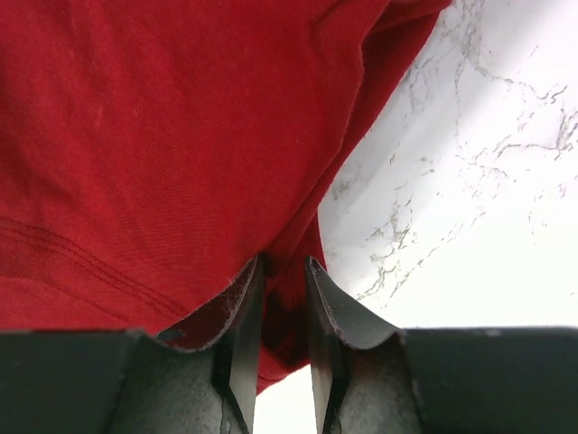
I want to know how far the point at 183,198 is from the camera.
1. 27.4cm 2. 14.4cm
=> 2. 14.4cm
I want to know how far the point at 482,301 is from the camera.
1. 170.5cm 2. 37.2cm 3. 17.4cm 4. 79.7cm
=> 3. 17.4cm
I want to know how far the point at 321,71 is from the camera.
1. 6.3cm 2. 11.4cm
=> 2. 11.4cm
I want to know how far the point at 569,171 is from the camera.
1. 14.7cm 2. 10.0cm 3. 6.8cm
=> 1. 14.7cm
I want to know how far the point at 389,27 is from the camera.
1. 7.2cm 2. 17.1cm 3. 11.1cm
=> 3. 11.1cm
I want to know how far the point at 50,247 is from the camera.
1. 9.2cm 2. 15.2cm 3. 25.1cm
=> 2. 15.2cm
